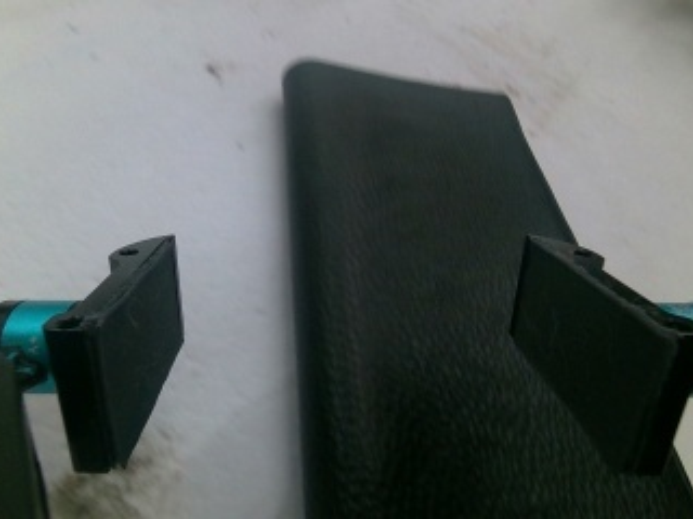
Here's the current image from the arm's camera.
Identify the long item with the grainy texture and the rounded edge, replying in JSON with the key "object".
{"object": "dark, leather-like case or cover"}
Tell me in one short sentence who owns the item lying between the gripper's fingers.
I can't tell who owns it from the photo.
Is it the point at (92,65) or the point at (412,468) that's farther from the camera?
the point at (92,65)
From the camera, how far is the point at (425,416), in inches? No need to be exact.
4 inches
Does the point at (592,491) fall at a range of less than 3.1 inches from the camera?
no
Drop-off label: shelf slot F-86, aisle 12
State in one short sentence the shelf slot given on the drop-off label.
The shelf slot on the label is F-86.
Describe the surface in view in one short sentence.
It is a whitish surface with some brownish smudges and small dark specks.
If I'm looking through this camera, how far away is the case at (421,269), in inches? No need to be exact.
5 inches
